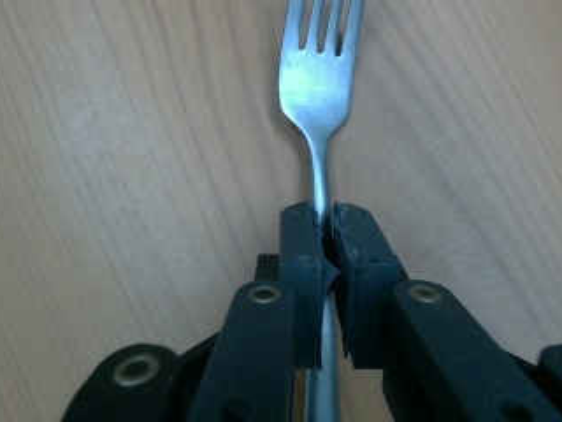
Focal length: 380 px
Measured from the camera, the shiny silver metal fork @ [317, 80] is 9.7 cm away.
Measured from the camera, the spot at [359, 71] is 11.8 cm away.
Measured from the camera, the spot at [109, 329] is 11.4 cm away.
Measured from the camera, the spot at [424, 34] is 12.2 cm away.
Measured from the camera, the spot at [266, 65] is 12.3 cm away.
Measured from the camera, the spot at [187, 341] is 11.3 cm away.
